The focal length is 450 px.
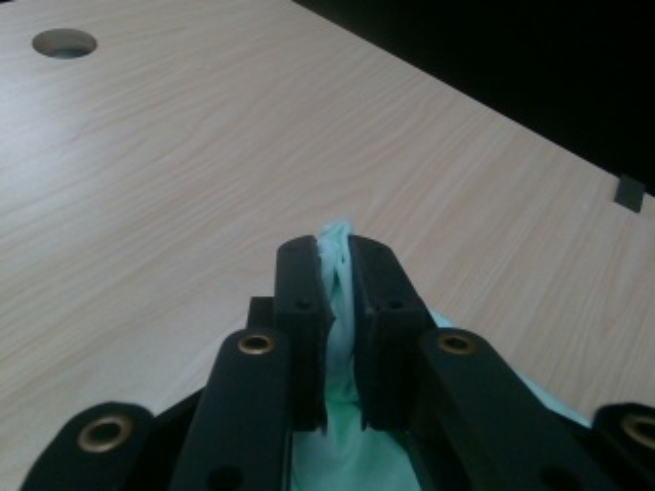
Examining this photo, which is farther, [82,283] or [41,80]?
[41,80]

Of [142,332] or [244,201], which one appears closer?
[142,332]

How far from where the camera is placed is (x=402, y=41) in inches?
20.29

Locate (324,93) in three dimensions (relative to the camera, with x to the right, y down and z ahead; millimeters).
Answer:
(-3, -133, 387)

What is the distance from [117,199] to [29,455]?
145mm

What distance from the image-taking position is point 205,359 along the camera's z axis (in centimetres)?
21.3

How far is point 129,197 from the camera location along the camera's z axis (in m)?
0.263

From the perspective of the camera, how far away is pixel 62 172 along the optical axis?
0.262 m

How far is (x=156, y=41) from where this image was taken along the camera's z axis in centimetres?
37.9

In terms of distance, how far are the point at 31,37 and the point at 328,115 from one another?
0.829ft

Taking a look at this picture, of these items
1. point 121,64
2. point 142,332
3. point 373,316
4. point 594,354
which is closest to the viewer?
point 373,316

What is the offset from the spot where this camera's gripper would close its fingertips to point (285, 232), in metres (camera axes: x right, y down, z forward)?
(-0.026, -0.016, 0.162)

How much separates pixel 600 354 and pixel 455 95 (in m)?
0.267

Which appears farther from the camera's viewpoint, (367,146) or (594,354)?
(367,146)

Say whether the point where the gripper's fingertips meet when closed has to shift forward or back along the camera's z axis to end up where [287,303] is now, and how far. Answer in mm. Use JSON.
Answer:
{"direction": "back", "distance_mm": 33}

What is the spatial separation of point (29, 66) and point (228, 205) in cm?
20.4

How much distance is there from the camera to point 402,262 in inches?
11.16

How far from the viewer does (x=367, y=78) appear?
419 millimetres

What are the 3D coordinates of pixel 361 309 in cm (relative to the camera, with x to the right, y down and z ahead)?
(0.6, 1.2, 8.6)

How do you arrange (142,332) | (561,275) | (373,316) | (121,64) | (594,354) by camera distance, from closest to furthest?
1. (373,316)
2. (142,332)
3. (594,354)
4. (561,275)
5. (121,64)

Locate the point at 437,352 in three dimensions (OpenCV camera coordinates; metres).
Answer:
(0.017, 0.017, 0.071)

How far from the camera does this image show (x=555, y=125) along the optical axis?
46.3 cm

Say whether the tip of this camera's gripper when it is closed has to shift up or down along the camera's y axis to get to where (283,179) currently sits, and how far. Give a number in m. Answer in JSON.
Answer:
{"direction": "up", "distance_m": 0.053}

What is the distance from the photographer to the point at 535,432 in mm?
54

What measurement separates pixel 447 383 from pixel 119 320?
0.193m

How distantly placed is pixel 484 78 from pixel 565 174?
0.155 metres

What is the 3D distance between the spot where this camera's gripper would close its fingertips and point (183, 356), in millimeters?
128
